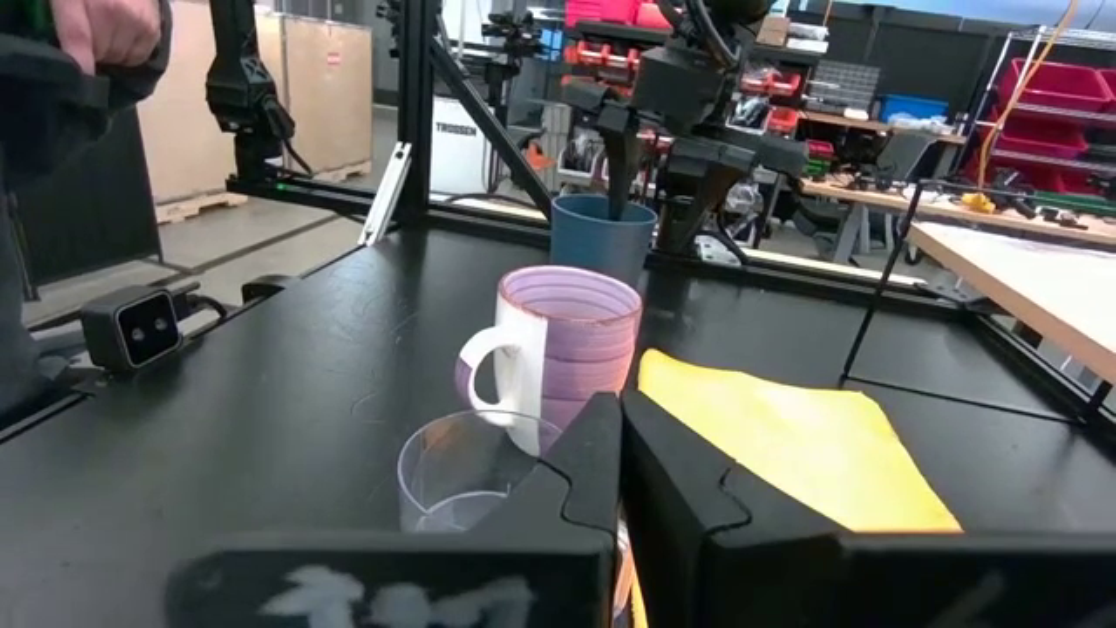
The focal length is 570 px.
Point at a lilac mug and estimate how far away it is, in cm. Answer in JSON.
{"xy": [560, 339], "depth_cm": 30.4}
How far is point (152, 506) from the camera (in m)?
0.277
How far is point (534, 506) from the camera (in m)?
0.063
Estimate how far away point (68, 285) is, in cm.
220.5
